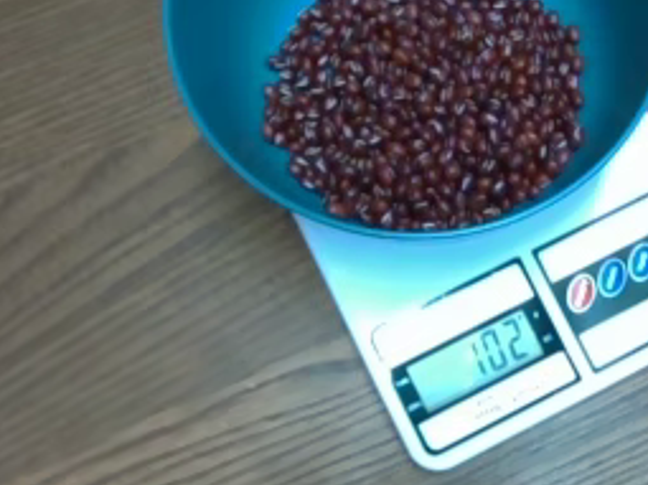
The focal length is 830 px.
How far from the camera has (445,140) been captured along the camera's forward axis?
0.311m

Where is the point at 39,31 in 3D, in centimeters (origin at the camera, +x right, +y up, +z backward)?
(-12.8, 9.7, -41.5)

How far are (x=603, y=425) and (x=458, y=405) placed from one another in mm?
63

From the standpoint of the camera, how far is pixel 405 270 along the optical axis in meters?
0.334

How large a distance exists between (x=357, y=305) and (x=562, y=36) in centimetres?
13.6

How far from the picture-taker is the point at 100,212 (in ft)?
1.264

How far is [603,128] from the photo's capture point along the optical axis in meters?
0.293

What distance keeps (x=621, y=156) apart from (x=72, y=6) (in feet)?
0.862

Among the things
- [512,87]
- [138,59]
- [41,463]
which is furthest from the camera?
[138,59]

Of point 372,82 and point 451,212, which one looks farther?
point 372,82

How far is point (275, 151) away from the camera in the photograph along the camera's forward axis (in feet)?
1.065

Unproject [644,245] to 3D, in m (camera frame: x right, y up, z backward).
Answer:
(0.131, -0.001, -0.323)

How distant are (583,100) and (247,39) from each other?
0.434 feet

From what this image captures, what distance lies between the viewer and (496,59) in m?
0.321

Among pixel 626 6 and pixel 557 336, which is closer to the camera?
pixel 626 6

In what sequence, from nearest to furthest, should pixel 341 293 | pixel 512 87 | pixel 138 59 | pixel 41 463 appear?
pixel 512 87 → pixel 341 293 → pixel 41 463 → pixel 138 59

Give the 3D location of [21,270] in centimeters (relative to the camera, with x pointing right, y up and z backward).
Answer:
(-12.7, -1.3, -38.4)

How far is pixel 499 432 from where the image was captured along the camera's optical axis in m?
0.317

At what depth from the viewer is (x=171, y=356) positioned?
36.2cm

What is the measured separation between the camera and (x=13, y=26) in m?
0.418

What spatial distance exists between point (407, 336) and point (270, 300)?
0.066 m

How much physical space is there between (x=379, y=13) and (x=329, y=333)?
0.436 feet
